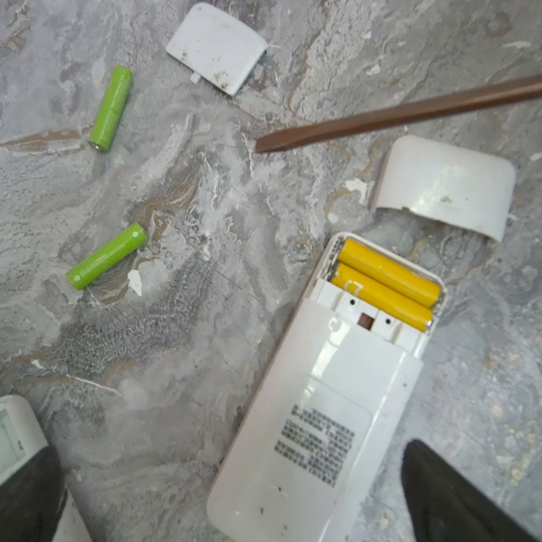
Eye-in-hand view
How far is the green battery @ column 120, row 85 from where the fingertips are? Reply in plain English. Straight-line range from the fingertips to the green battery @ column 120, row 85: 17.6 cm.
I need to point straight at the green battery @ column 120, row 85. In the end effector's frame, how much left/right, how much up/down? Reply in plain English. The alignment correction needed for the green battery @ column 120, row 85 in the gripper's frame is 5.6 cm to the left and 8.6 cm up.
